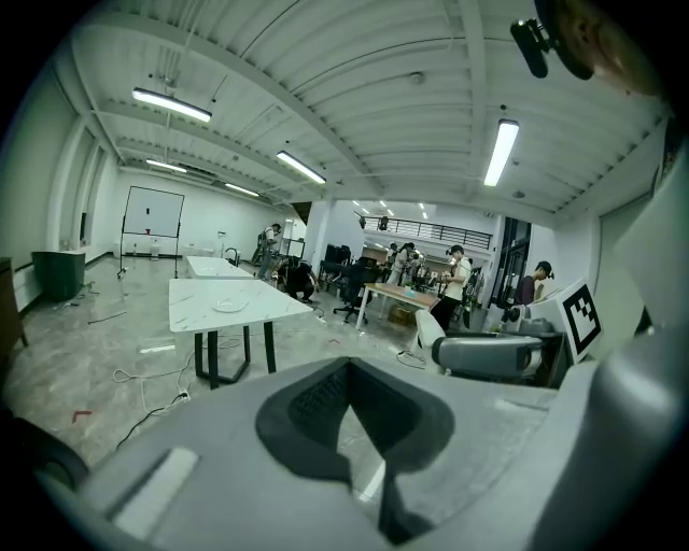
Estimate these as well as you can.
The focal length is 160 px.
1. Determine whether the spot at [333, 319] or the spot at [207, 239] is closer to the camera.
the spot at [333, 319]
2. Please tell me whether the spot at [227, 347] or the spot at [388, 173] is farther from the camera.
the spot at [388, 173]
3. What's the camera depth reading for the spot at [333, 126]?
6.0 feet
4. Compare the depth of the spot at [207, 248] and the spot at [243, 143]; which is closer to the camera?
the spot at [243, 143]
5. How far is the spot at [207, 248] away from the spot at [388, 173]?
18.4 feet
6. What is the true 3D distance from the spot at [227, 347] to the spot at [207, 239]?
15.7 feet
